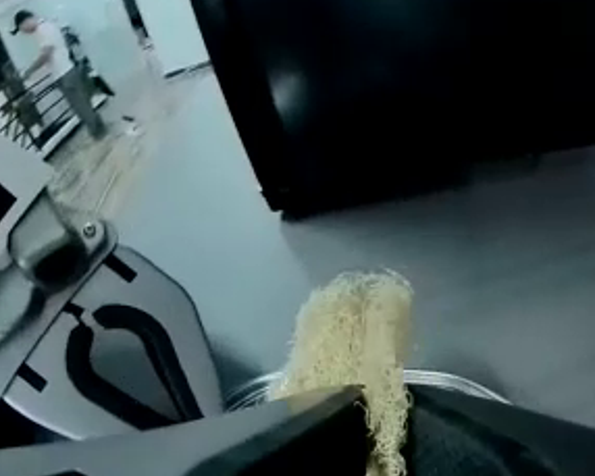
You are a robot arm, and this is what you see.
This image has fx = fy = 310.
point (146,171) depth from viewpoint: 471mm
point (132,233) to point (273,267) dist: 199mm
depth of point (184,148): 487mm
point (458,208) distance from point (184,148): 411mm
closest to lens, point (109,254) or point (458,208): point (109,254)
